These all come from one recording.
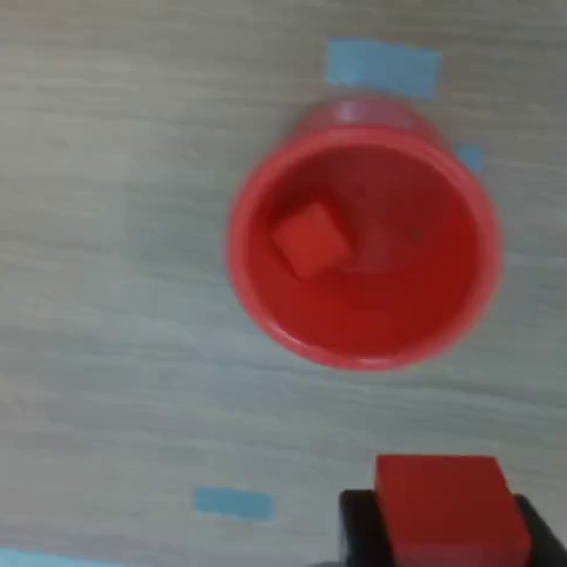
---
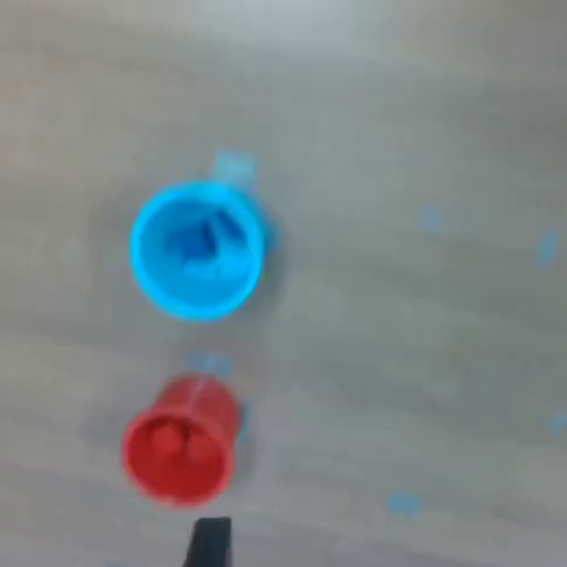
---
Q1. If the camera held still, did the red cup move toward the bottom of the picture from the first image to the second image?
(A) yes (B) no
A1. A

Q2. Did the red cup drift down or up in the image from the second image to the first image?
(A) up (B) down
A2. A

